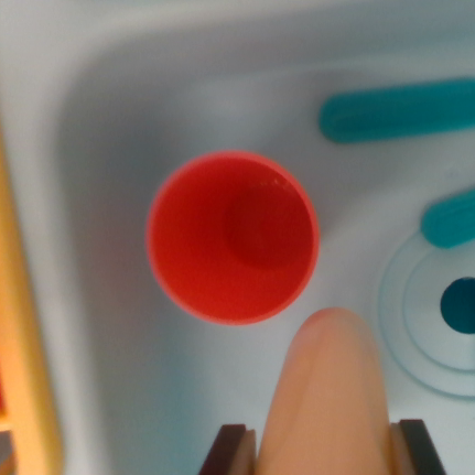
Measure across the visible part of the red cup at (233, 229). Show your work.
Actual size ~ 4.0 cm
Endpoints: (233, 151), (233, 324)
Size in the image = 324 - 151 = 173 px
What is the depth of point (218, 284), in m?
0.181
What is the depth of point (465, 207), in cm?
20.8
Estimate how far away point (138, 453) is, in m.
0.175
